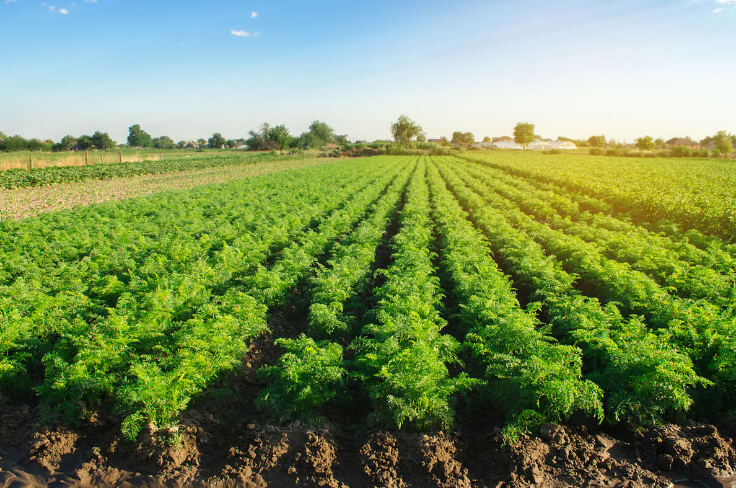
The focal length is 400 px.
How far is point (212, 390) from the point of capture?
5525 mm

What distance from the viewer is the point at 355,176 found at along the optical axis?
33.1 metres

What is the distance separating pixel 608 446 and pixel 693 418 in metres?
1.51

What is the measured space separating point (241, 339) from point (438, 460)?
335 centimetres

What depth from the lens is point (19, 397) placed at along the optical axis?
5827 millimetres

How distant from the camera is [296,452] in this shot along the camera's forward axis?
477cm

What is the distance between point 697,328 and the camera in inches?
236

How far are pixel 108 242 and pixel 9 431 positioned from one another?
790cm

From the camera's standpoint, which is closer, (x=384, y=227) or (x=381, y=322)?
(x=381, y=322)

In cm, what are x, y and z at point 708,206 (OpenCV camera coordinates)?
(1346, -150, 1548)

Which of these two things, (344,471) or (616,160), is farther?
(616,160)

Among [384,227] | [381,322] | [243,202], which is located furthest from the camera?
[243,202]

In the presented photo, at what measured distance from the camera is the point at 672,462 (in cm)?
462

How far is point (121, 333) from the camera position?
5.88 meters

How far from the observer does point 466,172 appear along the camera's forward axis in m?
40.1

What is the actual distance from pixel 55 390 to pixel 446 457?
16.8 feet

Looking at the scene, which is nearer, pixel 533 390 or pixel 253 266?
pixel 533 390

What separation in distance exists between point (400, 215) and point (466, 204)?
4510 millimetres

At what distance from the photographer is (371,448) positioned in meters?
4.79

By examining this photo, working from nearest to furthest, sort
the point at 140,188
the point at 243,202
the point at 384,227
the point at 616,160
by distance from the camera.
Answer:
the point at 384,227 < the point at 243,202 < the point at 140,188 < the point at 616,160

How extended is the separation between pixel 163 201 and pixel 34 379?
1431 cm

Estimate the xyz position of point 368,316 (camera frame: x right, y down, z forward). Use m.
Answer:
(0.01, 1.38, 7.54)

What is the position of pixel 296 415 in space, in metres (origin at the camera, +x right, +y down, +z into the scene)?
(-0.94, 2.26, 5.24)
